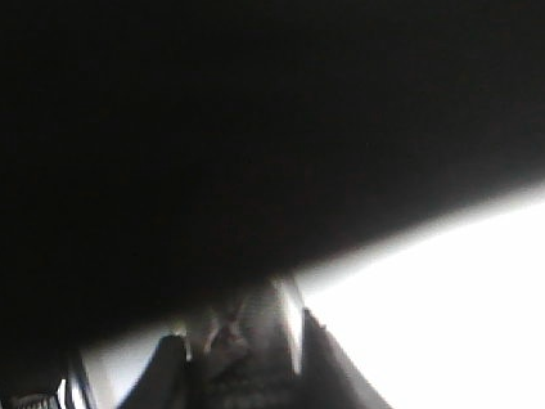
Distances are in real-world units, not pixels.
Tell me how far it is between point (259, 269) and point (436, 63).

3.8 inches.

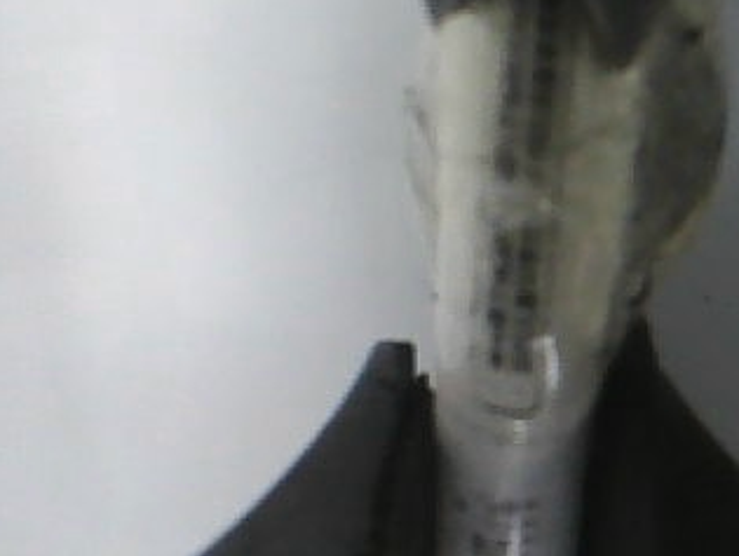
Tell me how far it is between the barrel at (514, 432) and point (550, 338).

0.4 inches.

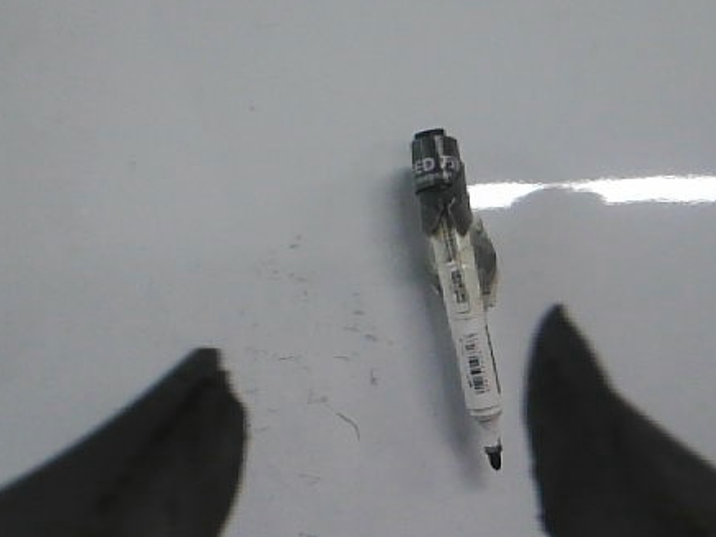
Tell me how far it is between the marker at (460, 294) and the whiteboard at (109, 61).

7.2 inches.

